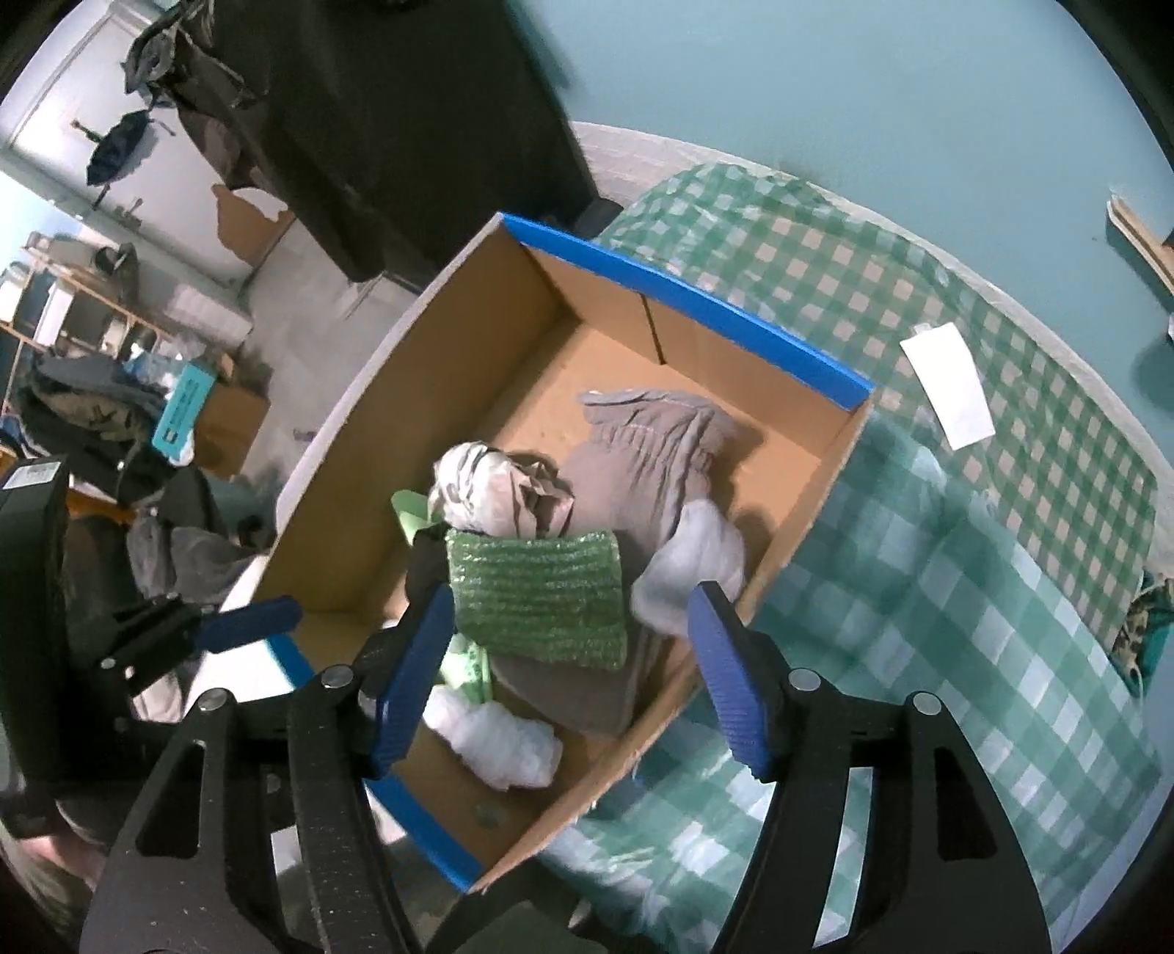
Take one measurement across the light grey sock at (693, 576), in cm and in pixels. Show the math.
Real span ~ 6.2 cm
Edges: (657, 632), (730, 521)
Span in the image = sqrt((730 - 657)**2 + (632 - 521)**2) = 133 px
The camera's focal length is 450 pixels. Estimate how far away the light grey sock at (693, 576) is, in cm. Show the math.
Distance from the camera = focal length * real span / span in the image = 450 * 6.2 / 133 = 21.0 cm
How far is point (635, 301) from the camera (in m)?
0.237
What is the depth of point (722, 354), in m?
0.225
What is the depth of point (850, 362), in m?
0.576
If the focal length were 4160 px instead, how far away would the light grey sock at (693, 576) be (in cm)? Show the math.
Distance from the camera = focal length * real span / span in the image = 4160 * 6.2 / 133 = 193.9 cm
